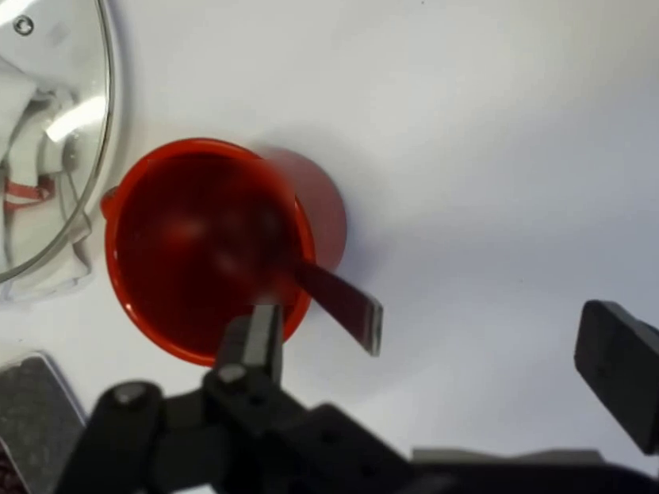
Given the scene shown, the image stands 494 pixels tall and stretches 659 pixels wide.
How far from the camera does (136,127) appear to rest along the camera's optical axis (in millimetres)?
316

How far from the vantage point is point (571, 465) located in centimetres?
9.5

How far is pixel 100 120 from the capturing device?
31.8 cm

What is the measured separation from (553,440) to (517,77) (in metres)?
0.171

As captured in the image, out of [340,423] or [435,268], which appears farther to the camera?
[435,268]

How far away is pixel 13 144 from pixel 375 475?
30.8cm

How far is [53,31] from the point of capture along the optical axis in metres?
0.317

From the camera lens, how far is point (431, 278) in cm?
28.4

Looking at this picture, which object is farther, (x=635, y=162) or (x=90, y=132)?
(x=90, y=132)

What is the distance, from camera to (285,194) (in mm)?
211

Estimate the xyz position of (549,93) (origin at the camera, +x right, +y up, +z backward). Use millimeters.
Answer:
(95, 66, -254)

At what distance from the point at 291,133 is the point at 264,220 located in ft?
0.151

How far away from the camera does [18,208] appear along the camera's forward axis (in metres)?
0.340

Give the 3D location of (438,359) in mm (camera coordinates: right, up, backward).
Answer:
(54, -56, -290)

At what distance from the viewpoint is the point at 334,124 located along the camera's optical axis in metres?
0.284

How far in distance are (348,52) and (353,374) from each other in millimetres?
162

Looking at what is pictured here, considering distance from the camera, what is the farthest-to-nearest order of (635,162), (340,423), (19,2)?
1. (19,2)
2. (635,162)
3. (340,423)

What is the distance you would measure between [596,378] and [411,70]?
16.5cm

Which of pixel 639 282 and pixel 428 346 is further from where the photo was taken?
pixel 428 346

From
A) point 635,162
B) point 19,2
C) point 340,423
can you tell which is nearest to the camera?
point 340,423

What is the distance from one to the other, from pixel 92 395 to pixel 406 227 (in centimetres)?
22.5

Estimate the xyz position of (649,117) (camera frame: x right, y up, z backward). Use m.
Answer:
(0.133, 0.054, -0.245)

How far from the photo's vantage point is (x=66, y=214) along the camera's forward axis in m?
0.334
